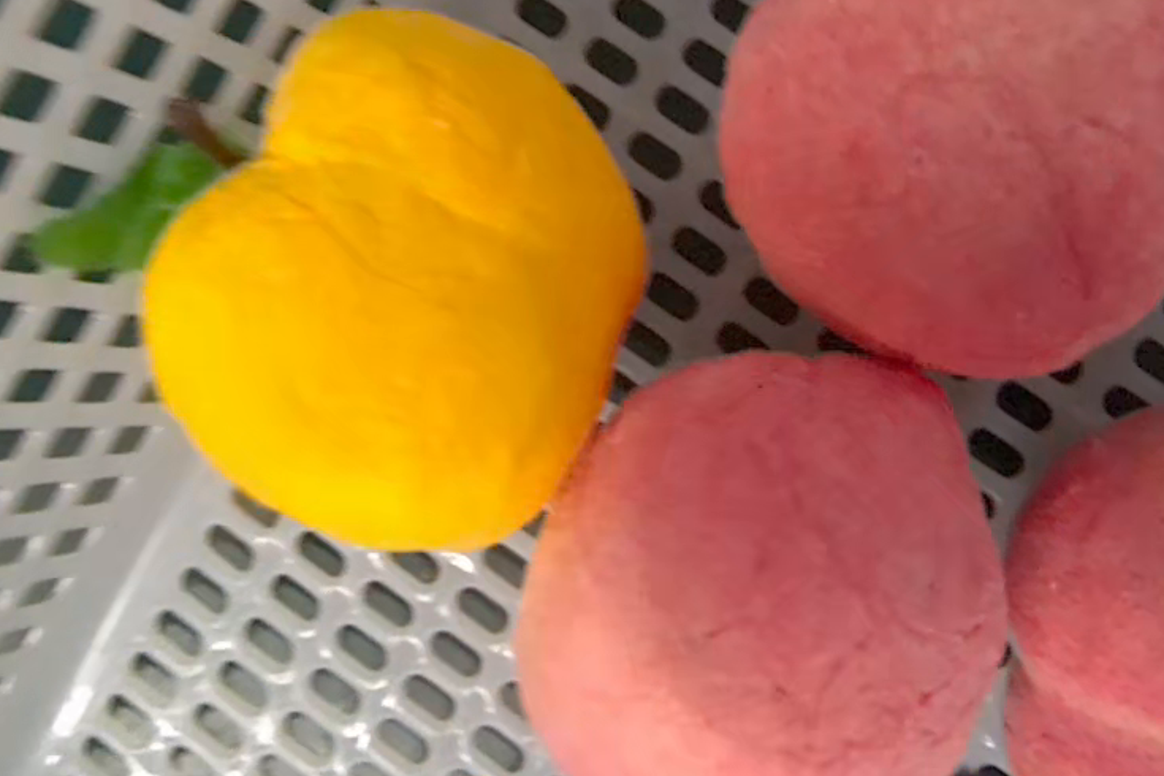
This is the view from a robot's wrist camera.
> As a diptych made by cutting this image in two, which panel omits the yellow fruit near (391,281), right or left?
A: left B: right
B
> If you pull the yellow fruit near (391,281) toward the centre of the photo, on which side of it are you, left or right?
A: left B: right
B
